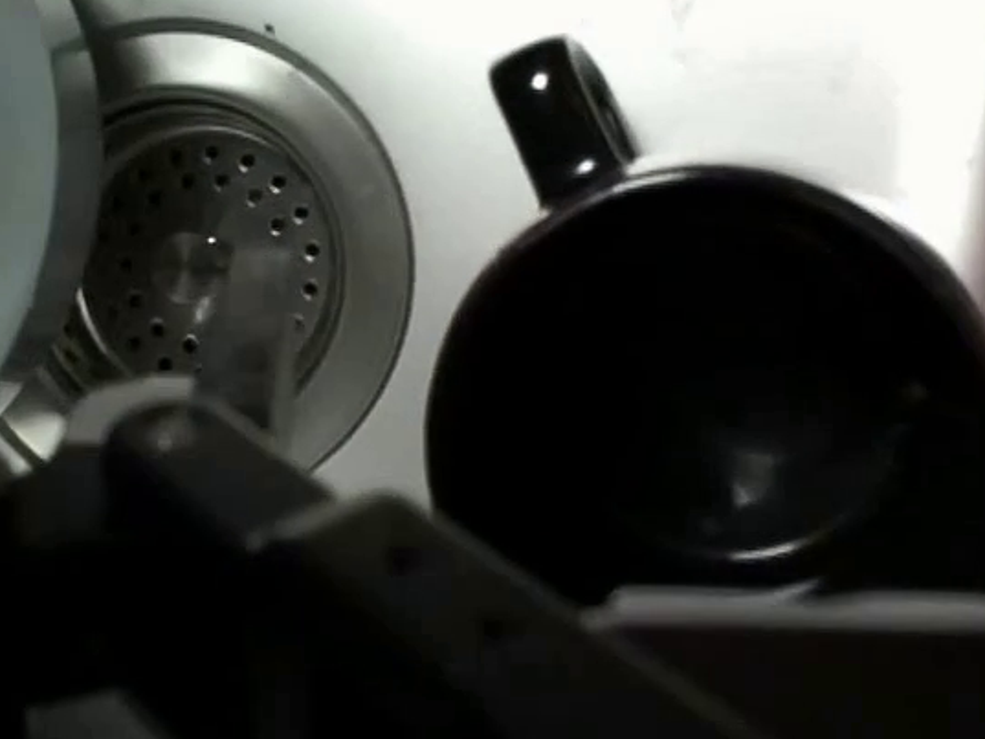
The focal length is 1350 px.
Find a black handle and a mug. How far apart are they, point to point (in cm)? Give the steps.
Black handle: at (554, 99), depth: about 22.7 cm
Mug: at (718, 420), depth: about 21.0 cm
Offset in the image plane: about 5.6 cm
Depth offset = 22.7 - 21.0 = 1.7 cm
Straight-line distance = sqrt(offset in the image plane^2 + depth offset^2) = sqrt(5.6^2 + 1.7^2) = 5.9 cm
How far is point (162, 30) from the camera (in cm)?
33.3
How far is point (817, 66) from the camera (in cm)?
30.3
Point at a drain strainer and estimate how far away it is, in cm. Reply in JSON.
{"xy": [211, 191], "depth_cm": 33.1}
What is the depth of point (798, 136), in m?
0.304
